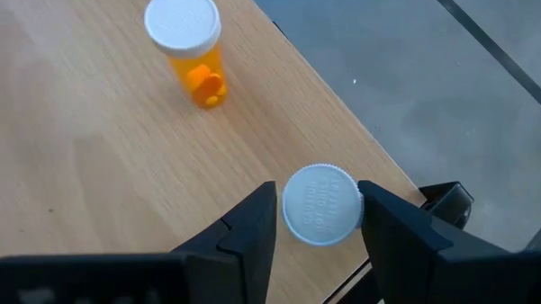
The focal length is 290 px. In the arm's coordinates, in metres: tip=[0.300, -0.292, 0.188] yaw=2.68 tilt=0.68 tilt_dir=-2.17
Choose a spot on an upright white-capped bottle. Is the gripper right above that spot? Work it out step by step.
Upright white-capped bottle: at (321, 204)
Spot straight below the gripper: (321, 192)
Offset right in the picture ≈ -0.004 m
Offset up in the picture ≈ -0.006 m
Picture right, in the arm's axes = (cos(yaw), sin(yaw)) = (cos(2.68), sin(2.68)) = (-0.895, 0.445)
Picture up, in the arm's axes = (-sin(yaw), cos(yaw)) = (-0.445, -0.895)
Move = offset right × picture right + offset up × picture up = -0.004 × (-0.895, 0.445) + (-0.006) × (-0.445, -0.895) = (0.006, 0.004) m
New position = tip + move = (0.300, -0.292) + (0.006, 0.004) = (0.306, -0.288) m
Length of the move = √(0.006² + 0.004²) = 0.007 m
Lined up (within 0.02 m)? 0.007 < 0.02, so yes
